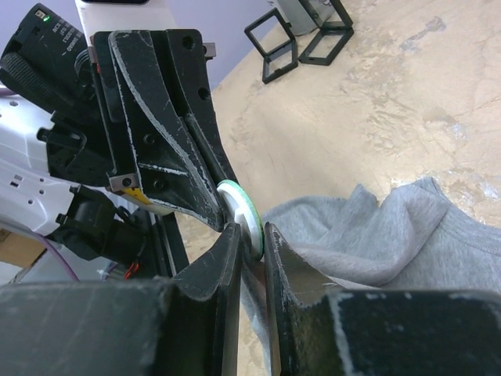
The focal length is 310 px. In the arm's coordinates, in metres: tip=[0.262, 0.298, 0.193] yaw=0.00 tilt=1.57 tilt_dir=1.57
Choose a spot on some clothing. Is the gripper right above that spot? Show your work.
Clothing: at (412, 242)
Going straight down, the gripper lands at: (376, 321)
Error right in the image ≈ 0.049 m
Error up in the image ≈ 0.054 m
Image right, in the arm's axes = (cos(yaw), sin(yaw)) = (cos(0.00), sin(0.00)) = (1.000, 0.000)
Image up, in the arm's axes = (-sin(yaw), cos(yaw)) = (0.000, 1.000)
Move = error right * image right + error up * image up = 0.049 * (1.000, 0.000) + 0.054 * (0.000, 1.000) = (0.049, 0.054) m
New position = tip + move = (0.262, 0.298) + (0.049, 0.054) = (0.311, 0.352) m
Length of the move = sqrt(0.049^2 + 0.054^2) = 0.073 m
Lined up (within 0.02 m)? 0.073 >= 0.02, so no
